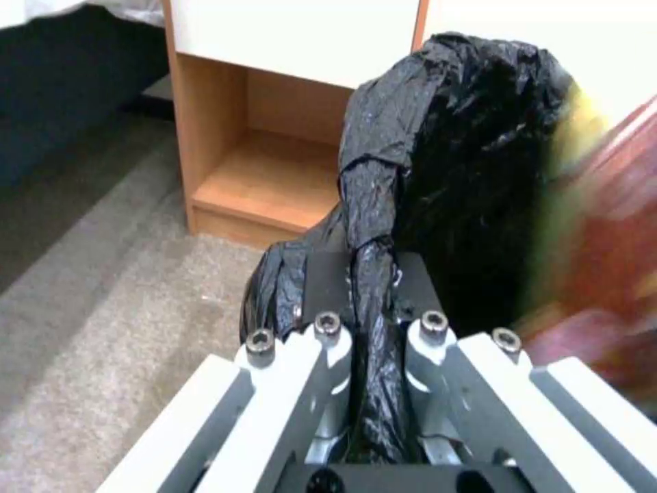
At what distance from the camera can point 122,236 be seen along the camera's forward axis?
672 millimetres

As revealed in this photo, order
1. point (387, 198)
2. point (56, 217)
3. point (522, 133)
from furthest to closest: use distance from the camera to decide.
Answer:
point (56, 217) → point (522, 133) → point (387, 198)

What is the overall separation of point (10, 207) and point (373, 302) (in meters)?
0.906

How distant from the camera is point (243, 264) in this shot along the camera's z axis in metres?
0.657

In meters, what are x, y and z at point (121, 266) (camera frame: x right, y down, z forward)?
(-0.388, 0.029, 0.623)

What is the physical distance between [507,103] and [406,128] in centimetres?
7.6

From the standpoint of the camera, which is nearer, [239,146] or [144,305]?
[144,305]

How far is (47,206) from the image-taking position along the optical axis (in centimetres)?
70.9

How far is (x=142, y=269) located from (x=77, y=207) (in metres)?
0.239

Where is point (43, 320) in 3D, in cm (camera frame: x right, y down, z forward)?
(-45.7, 9.0, 52.9)

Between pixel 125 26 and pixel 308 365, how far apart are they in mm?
691

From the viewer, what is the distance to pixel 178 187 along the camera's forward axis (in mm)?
797

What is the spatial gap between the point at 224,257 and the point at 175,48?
288 mm

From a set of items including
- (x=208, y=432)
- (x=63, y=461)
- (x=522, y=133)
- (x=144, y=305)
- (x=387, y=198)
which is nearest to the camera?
(x=208, y=432)

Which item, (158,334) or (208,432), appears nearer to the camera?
(208,432)

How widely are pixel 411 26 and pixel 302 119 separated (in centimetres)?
45.8

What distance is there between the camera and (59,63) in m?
0.471

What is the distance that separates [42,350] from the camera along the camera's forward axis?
49.7 centimetres

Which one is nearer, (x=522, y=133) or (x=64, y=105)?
(x=522, y=133)

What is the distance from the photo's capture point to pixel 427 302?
10.0cm

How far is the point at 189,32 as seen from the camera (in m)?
0.510

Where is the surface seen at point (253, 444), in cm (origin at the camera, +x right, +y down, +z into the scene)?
(-1.4, 2.8, 6.3)

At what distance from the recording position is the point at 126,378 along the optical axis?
48.4 centimetres
